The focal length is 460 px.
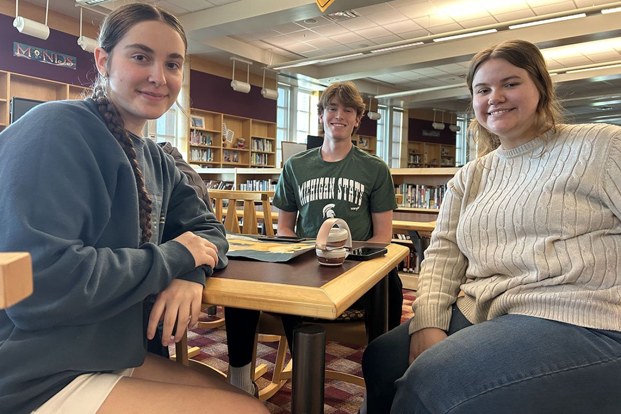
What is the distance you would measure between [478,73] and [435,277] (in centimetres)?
56

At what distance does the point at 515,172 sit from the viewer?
119cm

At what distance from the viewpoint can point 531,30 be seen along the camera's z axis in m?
7.38

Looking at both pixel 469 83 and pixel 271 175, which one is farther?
pixel 271 175

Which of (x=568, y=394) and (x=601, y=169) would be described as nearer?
(x=568, y=394)

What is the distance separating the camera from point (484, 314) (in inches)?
44.7

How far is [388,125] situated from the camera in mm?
13672

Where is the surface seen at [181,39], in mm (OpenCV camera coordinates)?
(-288, -372, 1024)

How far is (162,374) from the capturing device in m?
0.96

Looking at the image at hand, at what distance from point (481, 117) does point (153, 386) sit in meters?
1.03

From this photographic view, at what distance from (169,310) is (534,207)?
83 centimetres

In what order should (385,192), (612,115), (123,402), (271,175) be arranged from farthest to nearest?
(612,115)
(271,175)
(385,192)
(123,402)

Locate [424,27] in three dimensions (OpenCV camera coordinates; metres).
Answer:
(1.94, -3.05, 7.80)

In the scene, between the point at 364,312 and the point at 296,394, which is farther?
the point at 364,312

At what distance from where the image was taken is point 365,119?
516 inches

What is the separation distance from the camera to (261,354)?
8.25 ft

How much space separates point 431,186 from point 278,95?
5.78 meters

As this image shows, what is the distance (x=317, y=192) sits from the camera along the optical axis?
199 cm

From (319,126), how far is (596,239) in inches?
64.7

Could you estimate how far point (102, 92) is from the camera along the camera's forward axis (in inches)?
37.6

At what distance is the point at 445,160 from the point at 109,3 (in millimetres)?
12409

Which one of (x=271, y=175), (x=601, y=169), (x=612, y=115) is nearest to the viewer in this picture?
(x=601, y=169)

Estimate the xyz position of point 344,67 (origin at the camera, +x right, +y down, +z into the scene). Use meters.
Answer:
(0.73, -3.02, 9.93)
